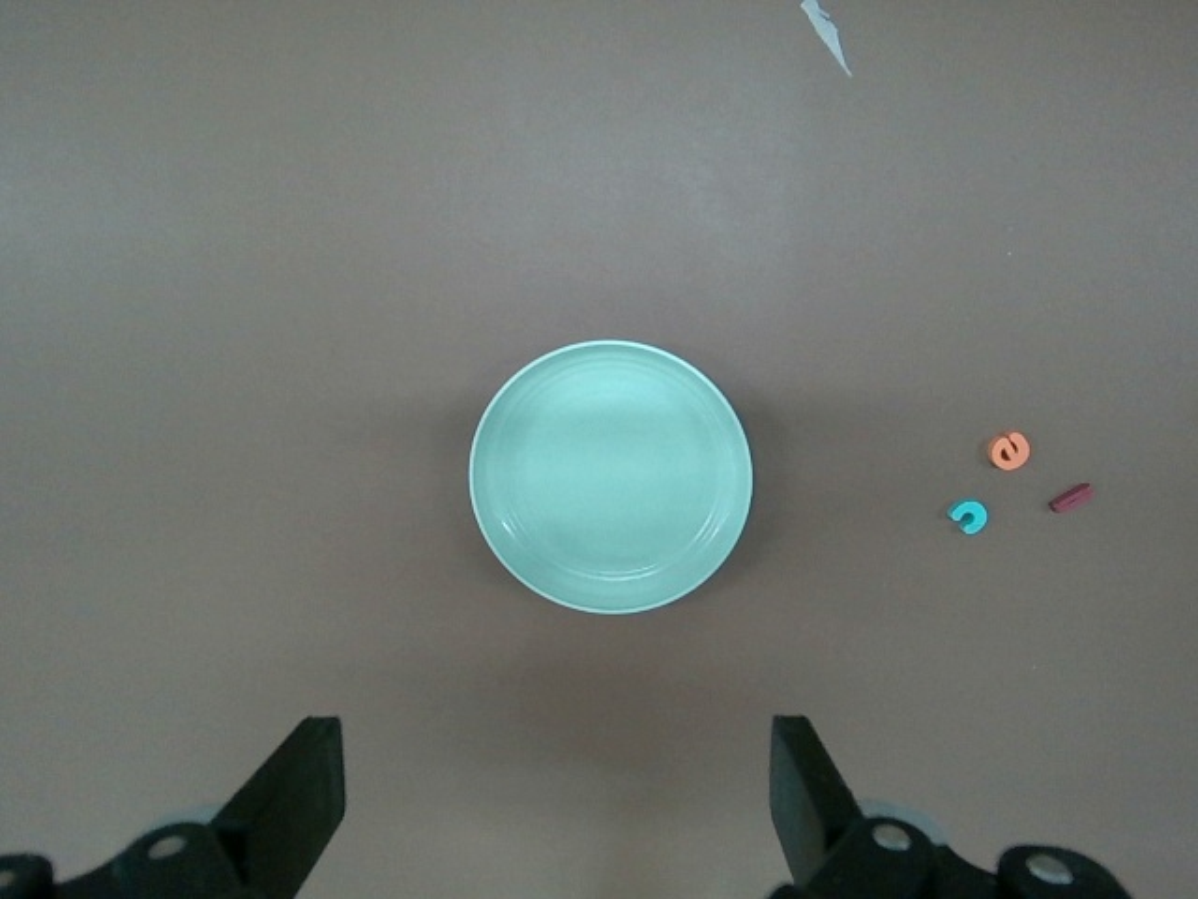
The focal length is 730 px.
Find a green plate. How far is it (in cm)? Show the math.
Pixel: (609, 454)
Opposite edges: (470, 477), (751, 477)
Size in pixels = 751 - 470 = 281 px
Real size ≈ 19.6 cm
Depth = focal length · real size / size in pixels = 730 · 19.6 / 281 = 50.9 cm
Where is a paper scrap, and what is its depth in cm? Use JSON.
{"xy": [830, 36], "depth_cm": 45.5}
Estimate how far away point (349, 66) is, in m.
0.477
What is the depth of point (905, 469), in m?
0.516
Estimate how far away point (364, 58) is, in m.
0.475
